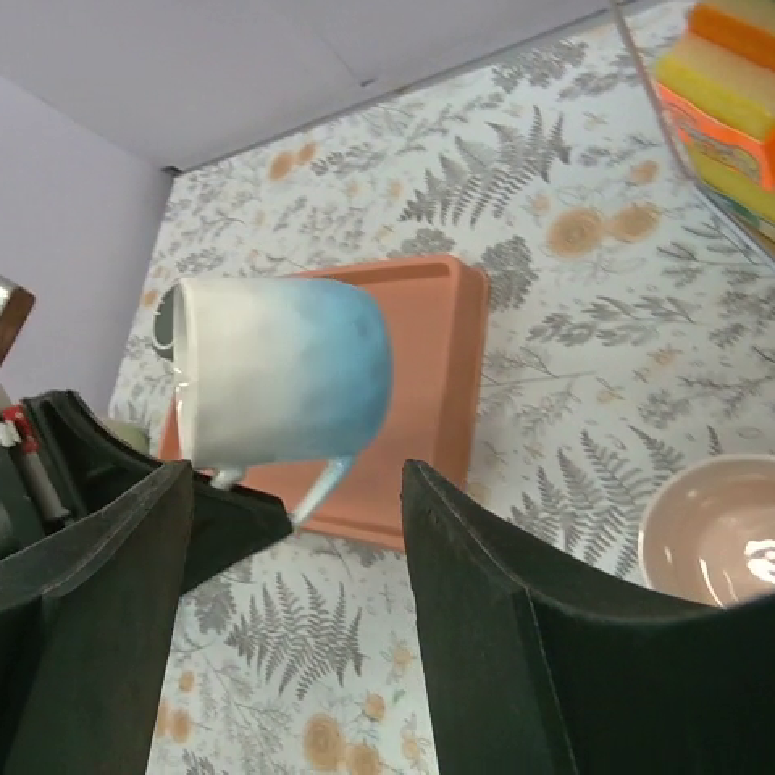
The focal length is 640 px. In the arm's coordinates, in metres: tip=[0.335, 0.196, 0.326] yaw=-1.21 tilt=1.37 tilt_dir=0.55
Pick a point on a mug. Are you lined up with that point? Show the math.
Mug: at (284, 359)
Spot straight below the gripper: (671, 597)
Offset right in the image ≈ -0.062 m
Offset up in the image ≈ 0.076 m
Image right, in the arm's axes = (cos(yaw), sin(yaw)) = (cos(-1.21), sin(-1.21)) = (0.353, -0.936)
Image up, in the arm's axes = (-sin(yaw), cos(yaw)) = (0.936, 0.353)
Move = offset right × image right + offset up × image up = -0.062 × (0.353, -0.936) + 0.076 × (0.936, 0.353) = (0.049, 0.085) m
Goal = tip + move = (0.335, 0.196) + (0.049, 0.085) = (0.384, 0.281) m
Distance to move = √(0.049² + 0.085²) = 0.098 m
Lined up (within 0.02 m)? 0.098 ≥ 0.02, so no
